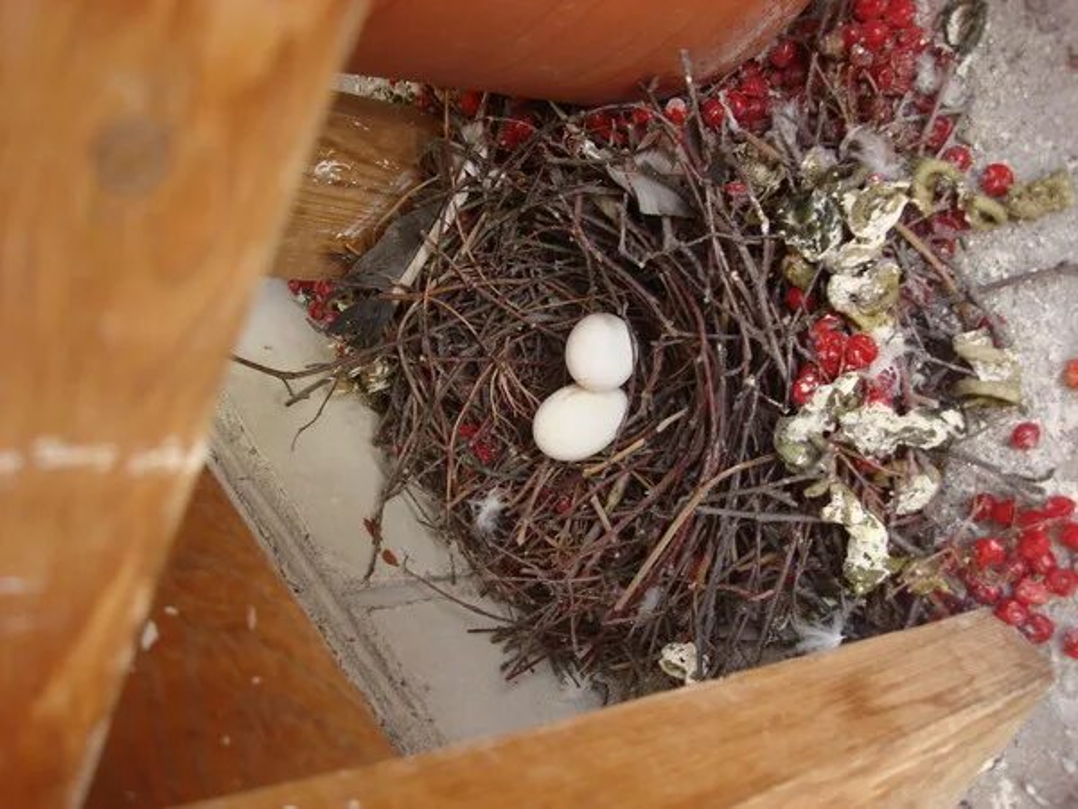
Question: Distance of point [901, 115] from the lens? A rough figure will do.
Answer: 56 centimetres.

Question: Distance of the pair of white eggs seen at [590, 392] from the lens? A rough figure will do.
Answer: 62 centimetres.

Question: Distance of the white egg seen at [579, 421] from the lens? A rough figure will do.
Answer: 62 centimetres.

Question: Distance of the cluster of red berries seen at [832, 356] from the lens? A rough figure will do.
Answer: 56 centimetres.

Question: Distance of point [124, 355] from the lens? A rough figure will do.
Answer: 31 centimetres.

